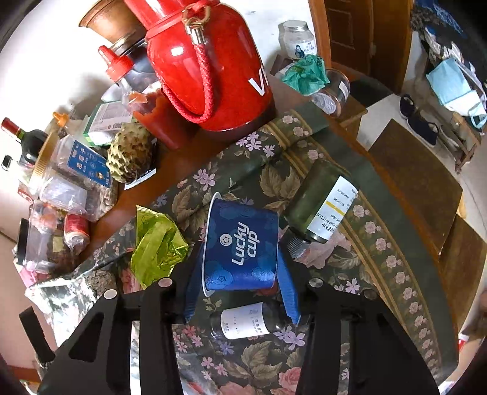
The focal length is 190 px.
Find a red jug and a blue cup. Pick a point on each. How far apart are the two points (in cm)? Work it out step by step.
Red jug: at (201, 51), depth ~ 10.1 cm
Blue cup: at (240, 244), depth ~ 10.6 cm
Gap across the image ~ 13.6 cm
Depth gap = 10.6 - 10.1 = 0.5 cm
Straight-line distance = sqrt(gap across the image**2 + depth gap**2) = sqrt(13.6**2 + 0.5**2) = 13.6 cm
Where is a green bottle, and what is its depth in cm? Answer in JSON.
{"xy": [325, 195], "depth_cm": 10.9}
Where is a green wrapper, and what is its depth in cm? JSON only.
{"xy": [161, 244], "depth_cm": 17.2}
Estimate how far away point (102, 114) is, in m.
0.244
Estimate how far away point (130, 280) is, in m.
0.194
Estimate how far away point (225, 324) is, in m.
0.120
